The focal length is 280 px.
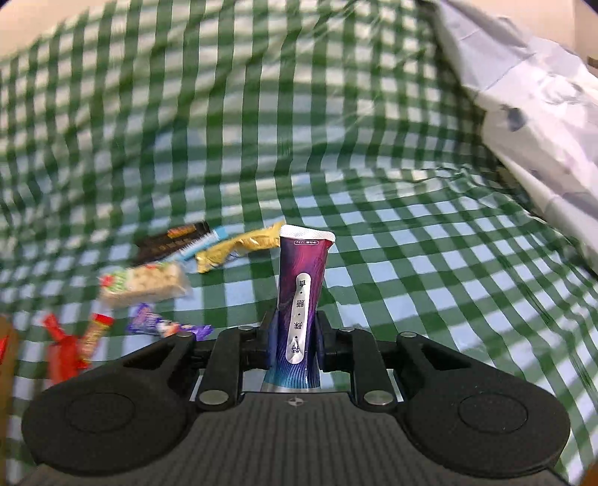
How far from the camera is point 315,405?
0.06 m

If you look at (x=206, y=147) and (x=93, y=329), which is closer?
(x=93, y=329)

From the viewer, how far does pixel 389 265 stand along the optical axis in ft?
1.08

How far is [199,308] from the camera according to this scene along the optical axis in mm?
287

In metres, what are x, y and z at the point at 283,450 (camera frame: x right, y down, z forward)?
(-0.002, 0.036, 0.041)

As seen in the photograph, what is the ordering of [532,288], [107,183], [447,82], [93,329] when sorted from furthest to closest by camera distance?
1. [447,82]
2. [107,183]
3. [532,288]
4. [93,329]

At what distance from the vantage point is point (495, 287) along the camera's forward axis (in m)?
0.29

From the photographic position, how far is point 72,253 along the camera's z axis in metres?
0.35

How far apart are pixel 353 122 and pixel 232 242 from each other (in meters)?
0.32

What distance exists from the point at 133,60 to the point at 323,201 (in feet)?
1.37

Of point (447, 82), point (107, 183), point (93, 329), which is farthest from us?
point (447, 82)

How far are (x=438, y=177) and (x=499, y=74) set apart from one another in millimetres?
323

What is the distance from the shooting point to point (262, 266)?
33.3 centimetres

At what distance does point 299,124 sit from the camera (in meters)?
0.45

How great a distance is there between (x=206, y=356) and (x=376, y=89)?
0.54 m

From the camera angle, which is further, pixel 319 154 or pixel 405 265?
pixel 319 154

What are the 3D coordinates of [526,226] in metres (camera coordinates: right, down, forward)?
(0.422, -0.043, 0.384)

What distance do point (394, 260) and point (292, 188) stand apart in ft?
0.70

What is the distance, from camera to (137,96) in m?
0.36

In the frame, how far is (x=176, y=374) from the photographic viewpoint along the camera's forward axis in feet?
0.22

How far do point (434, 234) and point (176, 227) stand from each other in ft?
1.25

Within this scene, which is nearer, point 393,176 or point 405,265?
point 405,265

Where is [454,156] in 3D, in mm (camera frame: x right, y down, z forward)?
(370, -221, 555)
